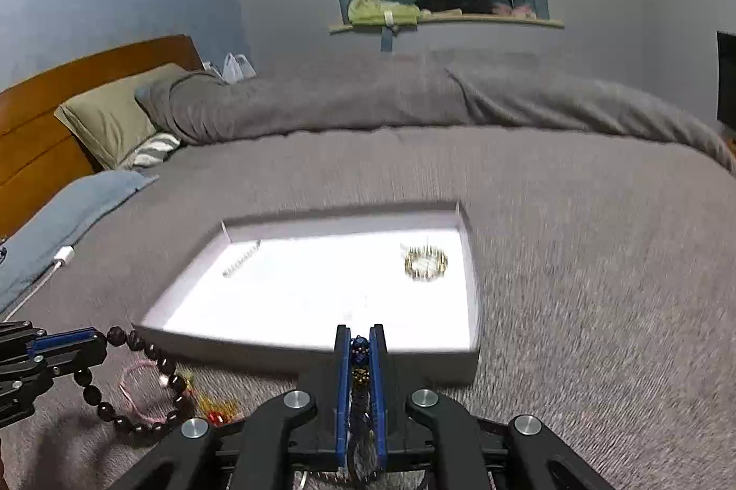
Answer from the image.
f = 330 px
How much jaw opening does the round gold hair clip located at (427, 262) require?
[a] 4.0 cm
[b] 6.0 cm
[a]
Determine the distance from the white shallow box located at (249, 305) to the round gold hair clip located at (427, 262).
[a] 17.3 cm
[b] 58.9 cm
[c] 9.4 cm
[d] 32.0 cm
[a]
